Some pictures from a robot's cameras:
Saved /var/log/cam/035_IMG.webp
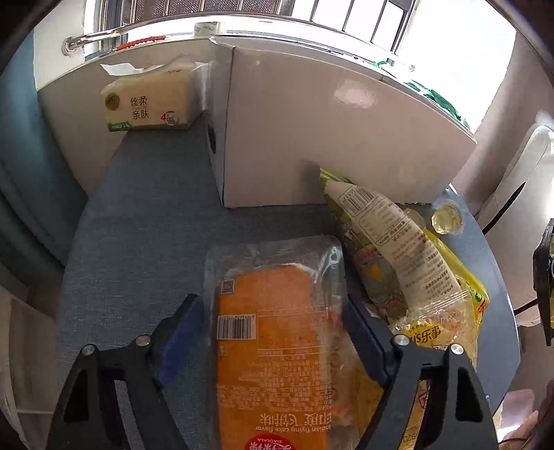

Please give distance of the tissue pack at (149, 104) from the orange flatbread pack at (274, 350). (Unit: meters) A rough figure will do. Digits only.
0.28
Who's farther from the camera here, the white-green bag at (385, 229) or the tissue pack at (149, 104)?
tissue pack
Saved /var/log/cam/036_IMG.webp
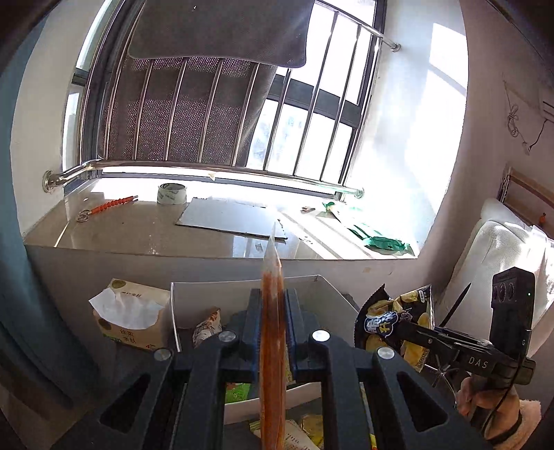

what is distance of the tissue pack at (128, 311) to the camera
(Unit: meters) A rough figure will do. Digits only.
0.27
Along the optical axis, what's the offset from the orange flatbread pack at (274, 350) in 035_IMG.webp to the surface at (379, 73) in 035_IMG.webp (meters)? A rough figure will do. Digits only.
0.15
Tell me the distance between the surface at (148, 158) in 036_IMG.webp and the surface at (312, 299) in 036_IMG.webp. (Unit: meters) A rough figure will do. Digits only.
0.71
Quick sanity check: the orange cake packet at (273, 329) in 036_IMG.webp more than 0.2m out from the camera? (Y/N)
N
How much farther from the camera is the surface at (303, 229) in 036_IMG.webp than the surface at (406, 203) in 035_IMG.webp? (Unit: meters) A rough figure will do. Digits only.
0.40
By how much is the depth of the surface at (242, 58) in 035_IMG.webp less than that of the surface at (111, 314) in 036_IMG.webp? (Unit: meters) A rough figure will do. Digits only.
0.17
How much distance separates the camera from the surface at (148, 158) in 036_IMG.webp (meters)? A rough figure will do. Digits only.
0.64
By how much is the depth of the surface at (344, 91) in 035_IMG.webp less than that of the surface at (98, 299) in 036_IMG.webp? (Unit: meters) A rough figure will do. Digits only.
0.14
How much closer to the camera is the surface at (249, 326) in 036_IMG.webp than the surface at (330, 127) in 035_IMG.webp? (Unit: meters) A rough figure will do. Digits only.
0.04
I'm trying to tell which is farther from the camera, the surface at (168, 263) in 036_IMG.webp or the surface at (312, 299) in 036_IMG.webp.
surface at (312, 299) in 036_IMG.webp
